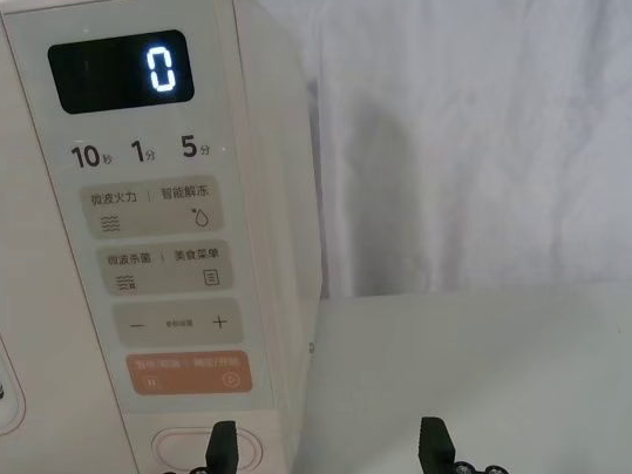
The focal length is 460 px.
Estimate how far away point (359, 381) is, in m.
0.35
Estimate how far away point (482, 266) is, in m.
0.55
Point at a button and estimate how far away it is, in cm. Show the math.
Pixel: (183, 323)
Edges: (118, 326), (240, 320)
Size in pixels = √((240 − 118)² + (326 − 320)²) = 122 px
True size ≈ 5.7 cm
Depth = focal length × true size ÷ size in pixels = 460 × 5.7 ÷ 122 = 21.5 cm
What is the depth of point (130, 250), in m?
0.20
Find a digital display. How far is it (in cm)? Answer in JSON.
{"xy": [138, 70], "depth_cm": 16.7}
